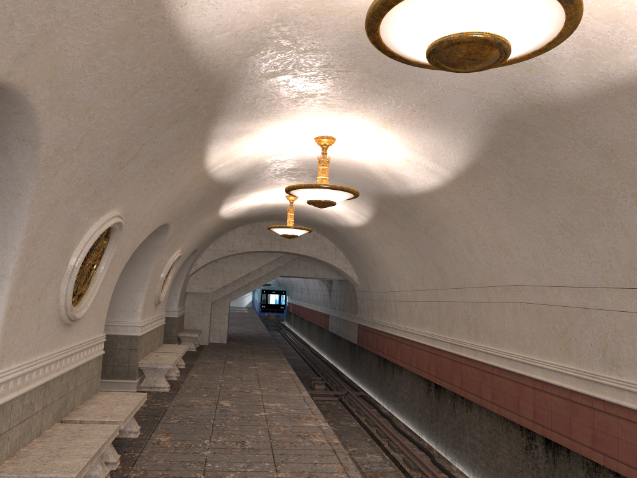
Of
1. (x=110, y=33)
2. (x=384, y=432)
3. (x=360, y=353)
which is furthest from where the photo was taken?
(x=360, y=353)

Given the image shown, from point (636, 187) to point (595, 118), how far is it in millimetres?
732

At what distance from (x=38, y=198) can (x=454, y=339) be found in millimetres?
7745

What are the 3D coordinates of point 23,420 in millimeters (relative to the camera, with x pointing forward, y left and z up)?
(4590, 2451, -1509)

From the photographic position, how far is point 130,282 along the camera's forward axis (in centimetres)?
981

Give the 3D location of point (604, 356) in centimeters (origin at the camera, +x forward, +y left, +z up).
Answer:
(582, -302, -124)

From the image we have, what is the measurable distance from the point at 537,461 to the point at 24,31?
24.1ft

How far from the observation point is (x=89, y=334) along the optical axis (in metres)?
6.48

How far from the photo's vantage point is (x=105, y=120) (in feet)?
12.7

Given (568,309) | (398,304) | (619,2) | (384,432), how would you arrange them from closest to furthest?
(619,2) < (568,309) < (384,432) < (398,304)

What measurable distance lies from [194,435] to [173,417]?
103 centimetres

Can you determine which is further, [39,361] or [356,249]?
[356,249]

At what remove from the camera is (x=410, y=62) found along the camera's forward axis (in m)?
3.07

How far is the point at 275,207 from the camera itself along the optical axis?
14036 mm

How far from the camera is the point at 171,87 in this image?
4224mm

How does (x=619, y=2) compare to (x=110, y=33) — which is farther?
(x=619, y=2)

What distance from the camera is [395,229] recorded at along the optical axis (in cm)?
1104

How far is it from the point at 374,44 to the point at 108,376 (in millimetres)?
8598

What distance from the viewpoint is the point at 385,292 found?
47.0 ft

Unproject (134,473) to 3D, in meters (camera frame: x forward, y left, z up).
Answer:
(5.59, 1.87, -2.37)

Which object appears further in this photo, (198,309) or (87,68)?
(198,309)

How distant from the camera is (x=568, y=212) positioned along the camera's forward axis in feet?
18.8

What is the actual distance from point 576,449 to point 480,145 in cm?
359
